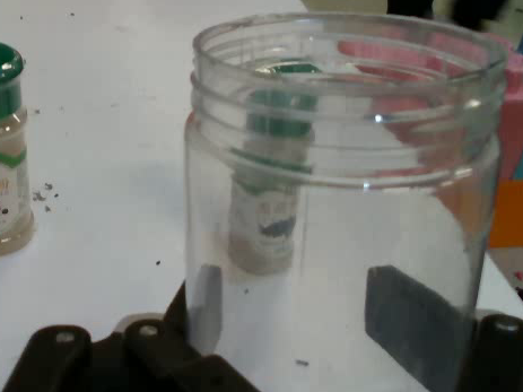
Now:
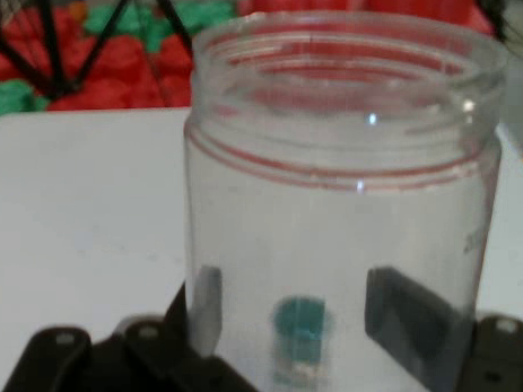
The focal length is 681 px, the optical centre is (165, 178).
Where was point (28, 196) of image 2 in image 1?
out of view
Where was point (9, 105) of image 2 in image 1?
out of view
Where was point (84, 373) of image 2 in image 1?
on the gripper
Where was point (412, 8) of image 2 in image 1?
out of view
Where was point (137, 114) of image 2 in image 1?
out of view
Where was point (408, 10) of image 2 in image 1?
out of view
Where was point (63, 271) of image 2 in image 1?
out of view
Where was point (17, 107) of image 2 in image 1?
out of view
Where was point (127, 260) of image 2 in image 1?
out of view
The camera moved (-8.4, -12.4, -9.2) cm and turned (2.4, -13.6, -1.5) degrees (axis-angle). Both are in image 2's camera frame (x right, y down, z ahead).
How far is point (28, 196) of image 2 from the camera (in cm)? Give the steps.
Match in image 1: out of view, so can't triangulate
Estimated depth ≈ 71.5 cm
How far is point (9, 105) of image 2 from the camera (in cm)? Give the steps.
Match in image 1: out of view, so can't triangulate
Estimated depth ≈ 100.1 cm
